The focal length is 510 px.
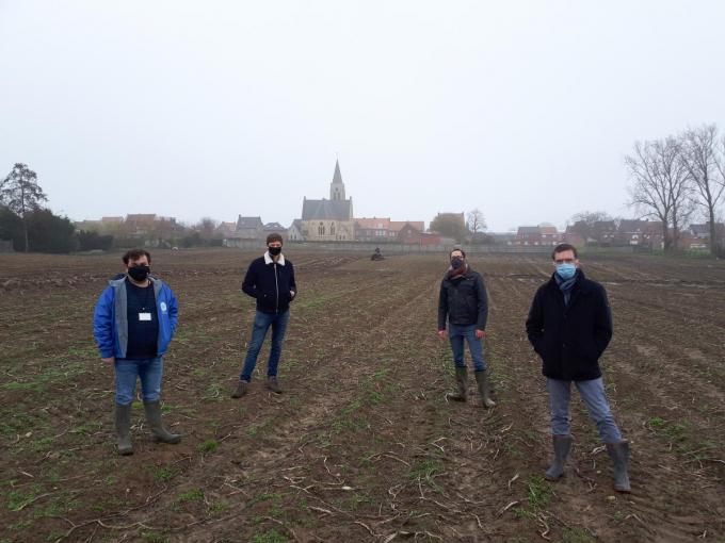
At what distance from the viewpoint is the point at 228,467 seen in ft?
15.4

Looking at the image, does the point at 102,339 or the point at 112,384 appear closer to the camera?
the point at 102,339

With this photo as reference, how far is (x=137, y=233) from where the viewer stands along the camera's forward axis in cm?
7969

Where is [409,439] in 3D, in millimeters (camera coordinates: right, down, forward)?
(522, 1846, 5570)

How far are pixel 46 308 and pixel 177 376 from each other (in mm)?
8560

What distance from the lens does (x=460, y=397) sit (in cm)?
698

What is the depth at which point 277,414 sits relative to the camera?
6.16 meters

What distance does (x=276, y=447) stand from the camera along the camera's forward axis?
523 centimetres

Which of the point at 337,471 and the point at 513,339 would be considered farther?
the point at 513,339

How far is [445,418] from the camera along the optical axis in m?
6.23

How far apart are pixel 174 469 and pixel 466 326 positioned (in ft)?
13.0

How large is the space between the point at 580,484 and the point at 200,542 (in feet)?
10.5

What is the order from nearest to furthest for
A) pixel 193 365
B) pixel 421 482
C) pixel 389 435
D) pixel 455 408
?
pixel 421 482
pixel 389 435
pixel 455 408
pixel 193 365

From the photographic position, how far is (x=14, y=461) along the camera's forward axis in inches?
183

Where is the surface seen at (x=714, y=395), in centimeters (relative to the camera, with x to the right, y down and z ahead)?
(493, 174, 709)

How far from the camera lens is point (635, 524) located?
384cm

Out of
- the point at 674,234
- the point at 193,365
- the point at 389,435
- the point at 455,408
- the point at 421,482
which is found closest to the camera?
the point at 421,482

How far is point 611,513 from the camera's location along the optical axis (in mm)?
3992

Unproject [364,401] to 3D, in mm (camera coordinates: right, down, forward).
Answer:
(21, 1725, 6691)

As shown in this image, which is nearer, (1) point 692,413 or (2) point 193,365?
(1) point 692,413

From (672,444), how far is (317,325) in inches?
331

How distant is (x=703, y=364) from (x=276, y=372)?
7456 mm

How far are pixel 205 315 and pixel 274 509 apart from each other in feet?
33.2
